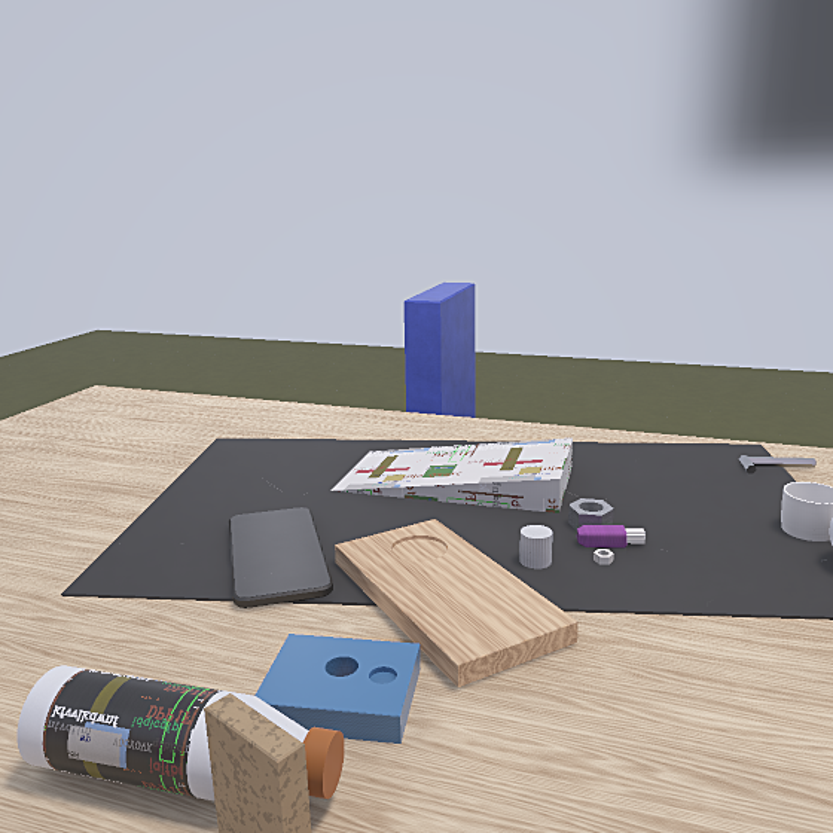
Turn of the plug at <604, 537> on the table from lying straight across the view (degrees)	3
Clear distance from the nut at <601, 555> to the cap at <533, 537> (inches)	1.3
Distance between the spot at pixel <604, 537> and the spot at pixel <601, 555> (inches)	1.0
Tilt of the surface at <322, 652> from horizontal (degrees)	0
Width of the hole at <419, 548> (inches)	1.7
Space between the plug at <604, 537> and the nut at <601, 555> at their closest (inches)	0.5
